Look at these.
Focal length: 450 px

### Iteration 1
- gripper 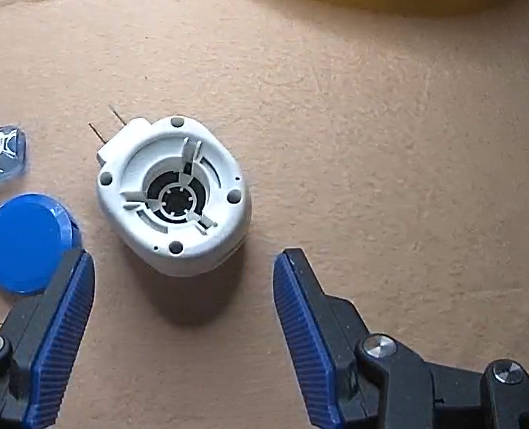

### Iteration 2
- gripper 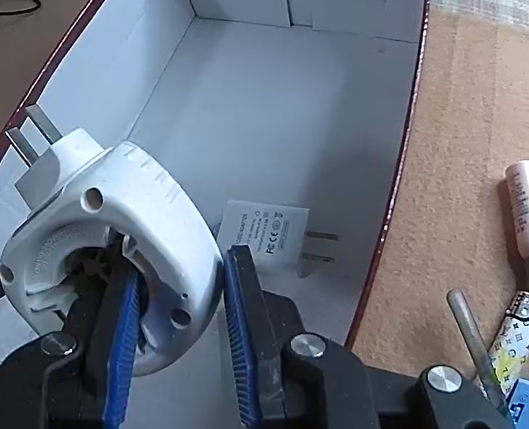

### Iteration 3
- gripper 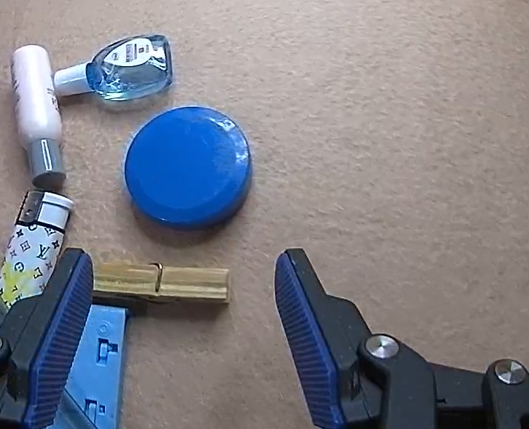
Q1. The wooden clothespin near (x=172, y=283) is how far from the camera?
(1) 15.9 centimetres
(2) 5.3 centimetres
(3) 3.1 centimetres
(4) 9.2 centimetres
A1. (1) 15.9 centimetres

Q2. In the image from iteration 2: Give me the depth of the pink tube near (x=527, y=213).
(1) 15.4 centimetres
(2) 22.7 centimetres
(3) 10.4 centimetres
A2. (2) 22.7 centimetres

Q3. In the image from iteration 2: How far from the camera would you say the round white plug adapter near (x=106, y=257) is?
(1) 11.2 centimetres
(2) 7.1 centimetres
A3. (1) 11.2 centimetres

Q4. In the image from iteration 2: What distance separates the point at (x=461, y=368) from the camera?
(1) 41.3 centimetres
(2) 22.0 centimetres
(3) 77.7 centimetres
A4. (2) 22.0 centimetres

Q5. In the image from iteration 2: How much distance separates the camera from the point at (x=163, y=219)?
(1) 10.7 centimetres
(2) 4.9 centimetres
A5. (1) 10.7 centimetres

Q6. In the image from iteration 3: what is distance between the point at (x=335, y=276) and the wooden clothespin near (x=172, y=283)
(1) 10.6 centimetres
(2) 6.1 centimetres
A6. (2) 6.1 centimetres

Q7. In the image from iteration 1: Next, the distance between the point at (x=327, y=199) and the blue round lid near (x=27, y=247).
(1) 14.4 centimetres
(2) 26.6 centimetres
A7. (1) 14.4 centimetres

